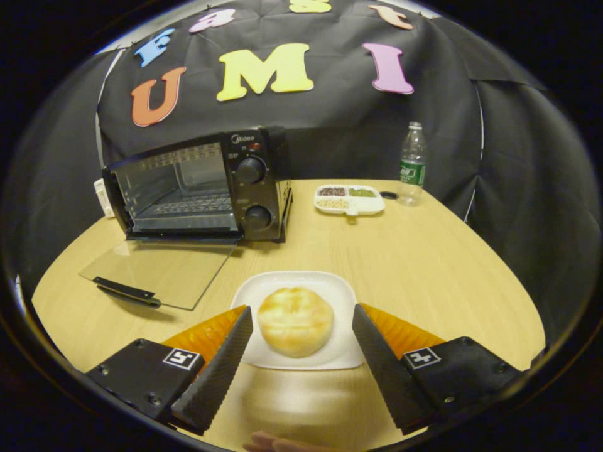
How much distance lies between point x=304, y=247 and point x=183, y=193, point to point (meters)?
My estimate is 0.383 meters.
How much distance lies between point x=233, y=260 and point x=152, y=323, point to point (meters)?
My estimate is 0.175 meters.
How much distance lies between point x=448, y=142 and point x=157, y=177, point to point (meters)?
My estimate is 0.975 meters.
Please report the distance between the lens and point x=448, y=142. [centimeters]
Estimated at 56.8 centimeters.
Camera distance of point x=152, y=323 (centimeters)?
Depth: 18.3 centimeters.
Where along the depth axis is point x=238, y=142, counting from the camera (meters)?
Roughly 0.231 meters.
